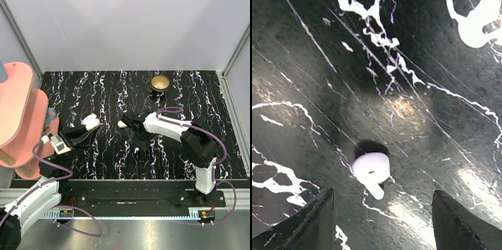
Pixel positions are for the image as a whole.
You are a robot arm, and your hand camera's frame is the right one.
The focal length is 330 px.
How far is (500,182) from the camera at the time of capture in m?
0.170

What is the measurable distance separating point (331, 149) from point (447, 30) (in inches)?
3.03

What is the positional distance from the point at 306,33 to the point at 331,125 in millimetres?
43

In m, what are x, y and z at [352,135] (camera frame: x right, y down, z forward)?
(-0.011, 0.005, 0.157)

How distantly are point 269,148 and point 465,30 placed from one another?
106mm

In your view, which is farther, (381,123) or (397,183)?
(397,183)

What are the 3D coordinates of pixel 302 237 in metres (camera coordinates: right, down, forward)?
(-0.021, 0.032, 0.091)

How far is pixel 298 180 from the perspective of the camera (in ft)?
0.575

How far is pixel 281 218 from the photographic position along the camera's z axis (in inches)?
7.66

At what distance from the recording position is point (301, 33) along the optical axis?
13.1 cm

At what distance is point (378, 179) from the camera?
0.516 ft

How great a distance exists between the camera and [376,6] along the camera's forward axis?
0.406ft

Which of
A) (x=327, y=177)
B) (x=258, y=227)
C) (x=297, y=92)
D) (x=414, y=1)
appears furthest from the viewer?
(x=258, y=227)

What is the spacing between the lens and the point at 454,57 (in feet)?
0.436

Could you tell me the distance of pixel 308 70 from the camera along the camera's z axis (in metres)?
0.139

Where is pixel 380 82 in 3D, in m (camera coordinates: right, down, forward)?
(0.001, -0.018, 0.141)

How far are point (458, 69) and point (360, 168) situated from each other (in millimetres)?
63

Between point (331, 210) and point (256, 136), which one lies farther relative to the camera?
point (256, 136)

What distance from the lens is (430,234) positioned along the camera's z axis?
7.75 inches

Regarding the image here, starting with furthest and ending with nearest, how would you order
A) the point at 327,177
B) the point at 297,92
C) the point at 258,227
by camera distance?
the point at 258,227
the point at 327,177
the point at 297,92

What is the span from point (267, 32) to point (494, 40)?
0.088 metres
